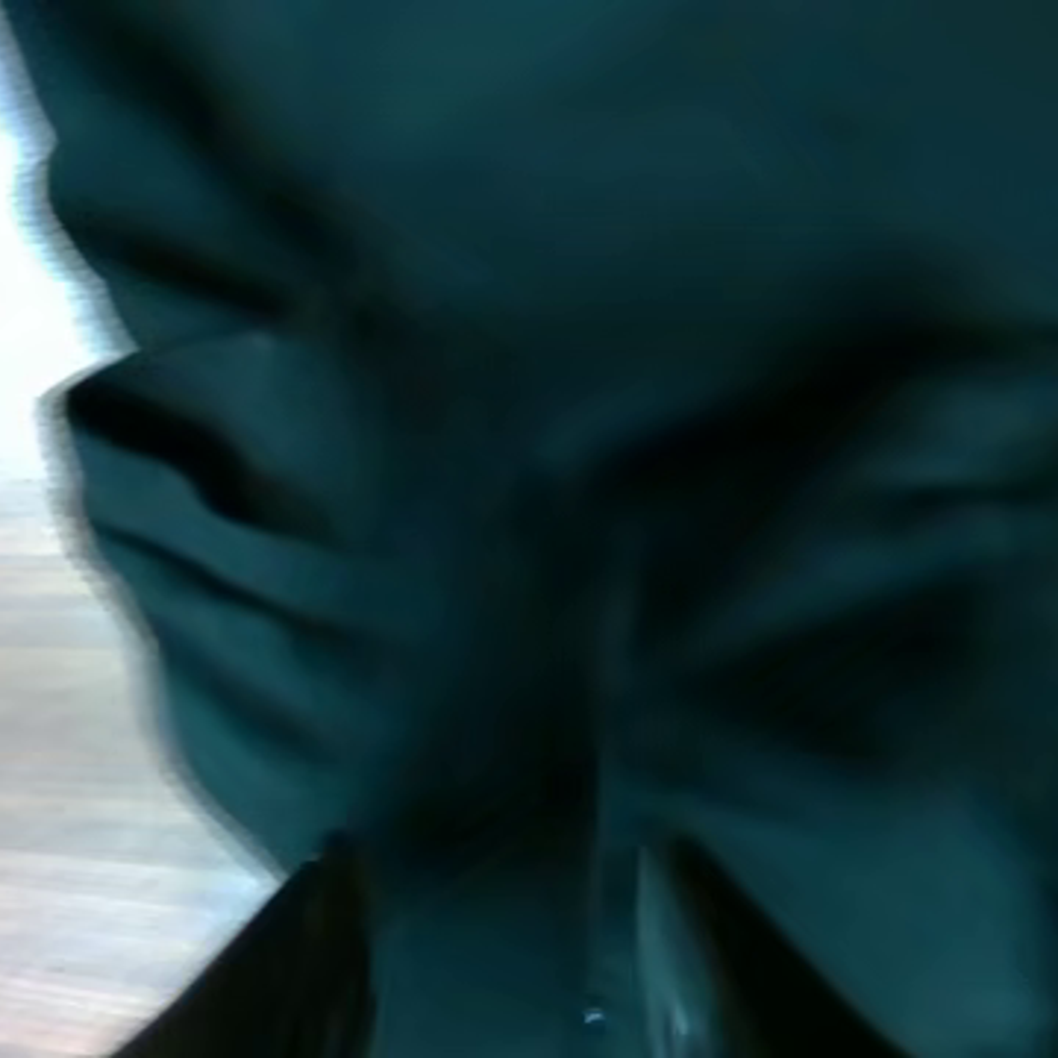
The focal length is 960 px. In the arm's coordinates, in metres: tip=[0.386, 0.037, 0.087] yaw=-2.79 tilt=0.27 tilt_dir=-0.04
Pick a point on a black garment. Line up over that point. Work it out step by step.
Black garment: at (624, 553)
Where the gripper would land: (652, 557)
Gap right in the picture ~ -0.005 m
Gap up in the picture ~ 0.000 m
Picture right, in the arm's axes = (cos(yaw), sin(yaw)) = (cos(-2.79), sin(-2.79)) = (-0.939, -0.344)
Picture up, in the arm's axes = (-sin(yaw), cos(yaw)) = (0.344, -0.939)
Move = gap right * picture right + gap up * picture up = -0.005 * (-0.939, -0.344) + 0.000 * (0.344, -0.939) = (0.005, 0.002) m
New position = tip + move = (0.386, 0.037) + (0.005, 0.002) = (0.391, 0.039) m
Distance to move = sqrt(0.005**2 + 0.002**2) = 0.005 m
Lined up to begin with (within 0.02 m)? 0.005 < 0.02, so yes
